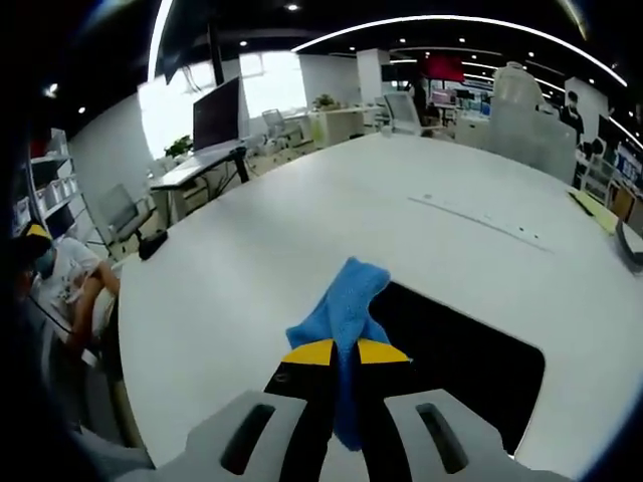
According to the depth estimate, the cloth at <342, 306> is 121 millimetres from the camera.
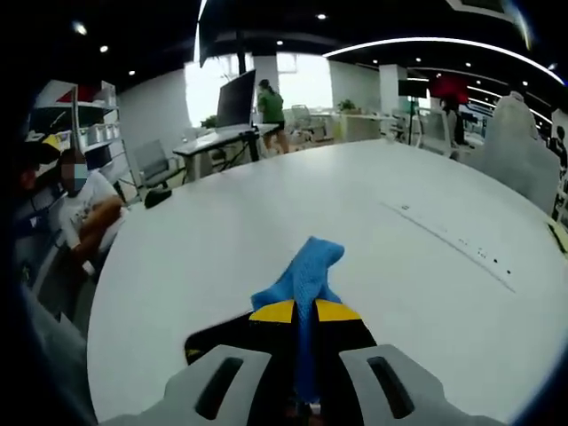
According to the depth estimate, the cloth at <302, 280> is 115 millimetres from the camera.
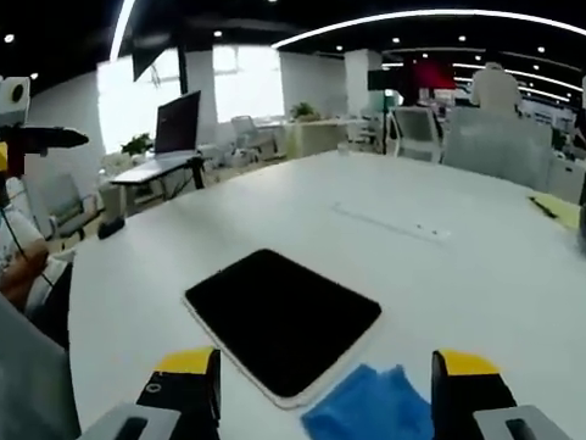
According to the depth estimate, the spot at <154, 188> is 3450 millimetres from the camera.
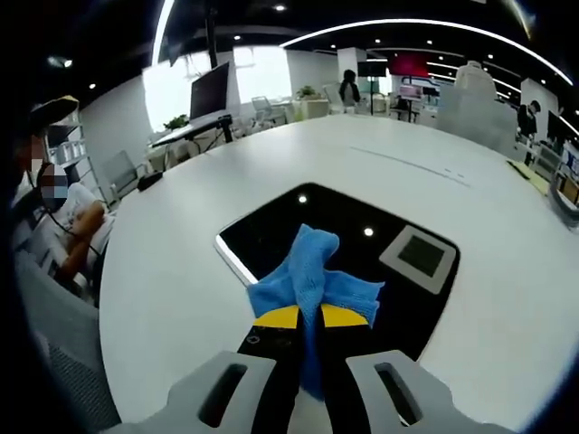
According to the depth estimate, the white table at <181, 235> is 225 millimetres from the camera.
